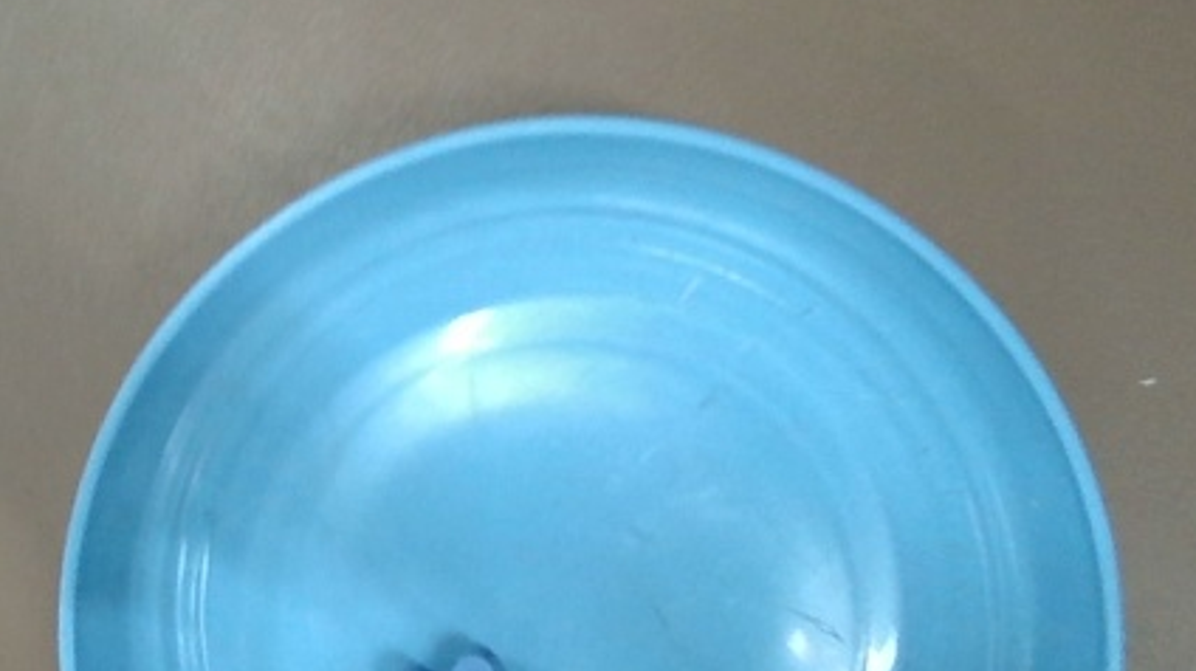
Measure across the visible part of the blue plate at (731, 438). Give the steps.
Physical size ≈ 19.1 cm
Edge pixels: (102, 434), (1114, 587)
Size in pixels = √((1114 − 102)² + (587 − 434)²) = 1024 px
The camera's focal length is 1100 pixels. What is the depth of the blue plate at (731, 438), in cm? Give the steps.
Depth = focal length × physical size ÷ size in pixels = 1100 × 19.1 ÷ 1024 = 20.5 cm
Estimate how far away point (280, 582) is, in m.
0.231
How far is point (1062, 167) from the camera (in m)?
0.219
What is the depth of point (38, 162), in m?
0.235
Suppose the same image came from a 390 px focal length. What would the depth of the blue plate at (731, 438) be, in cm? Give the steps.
Depth = focal length × physical size ÷ size in pixels = 390 × 19.1 ÷ 1024 = 7.3 cm
